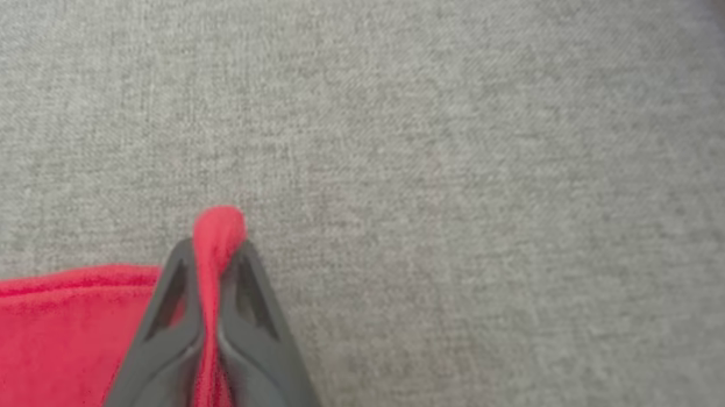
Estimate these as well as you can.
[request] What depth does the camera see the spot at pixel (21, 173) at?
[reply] 11 cm.
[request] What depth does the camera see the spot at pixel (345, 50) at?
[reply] 13 cm.
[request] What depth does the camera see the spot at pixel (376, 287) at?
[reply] 10 cm.
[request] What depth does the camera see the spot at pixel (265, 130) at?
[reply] 12 cm.
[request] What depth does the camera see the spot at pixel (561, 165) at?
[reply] 12 cm.
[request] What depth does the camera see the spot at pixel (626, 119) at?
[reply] 12 cm.
